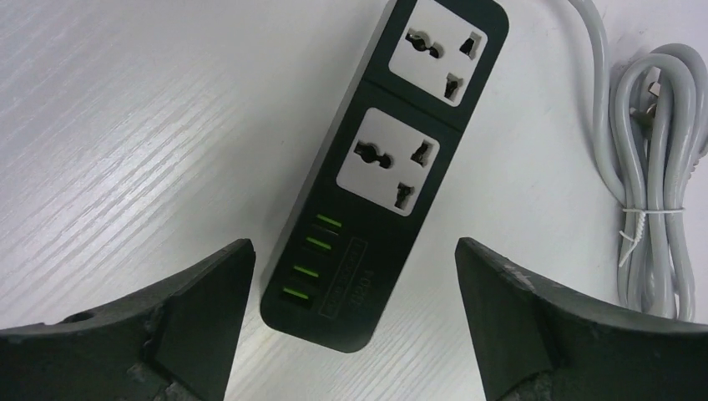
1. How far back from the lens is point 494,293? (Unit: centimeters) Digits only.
10.8
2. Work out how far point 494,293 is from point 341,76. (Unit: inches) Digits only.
4.5
